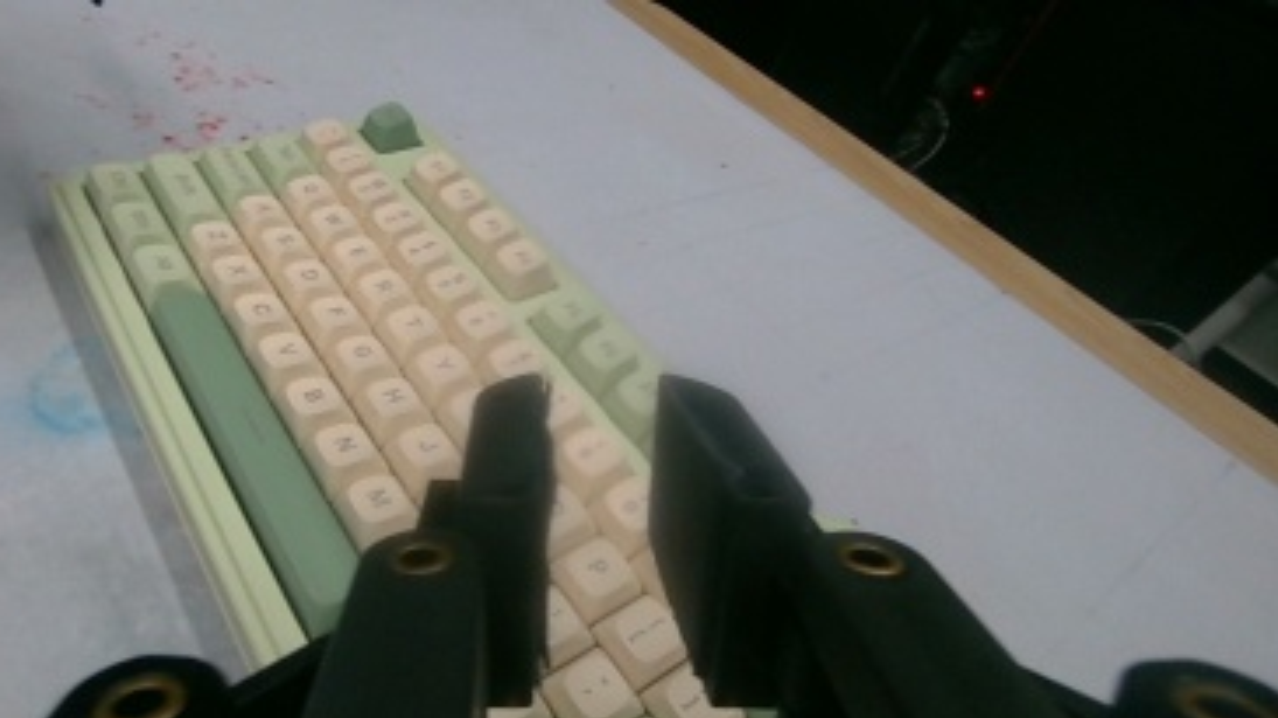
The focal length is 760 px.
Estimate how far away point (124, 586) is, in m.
0.19
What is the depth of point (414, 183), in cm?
28.1
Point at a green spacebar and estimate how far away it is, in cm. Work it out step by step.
Pixel: (288, 513)
Endpoints: (226, 469), (285, 438)
Size in pixels = √((285 − 226)² + (469 − 438)²) = 67 px
Real size ≈ 1.6 cm
Depth = focal length × real size / size in pixels = 760 × 1.6 / 67 = 18.1 cm
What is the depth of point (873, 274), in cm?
36.9
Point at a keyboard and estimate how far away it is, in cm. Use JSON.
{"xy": [320, 278], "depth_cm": 23.8}
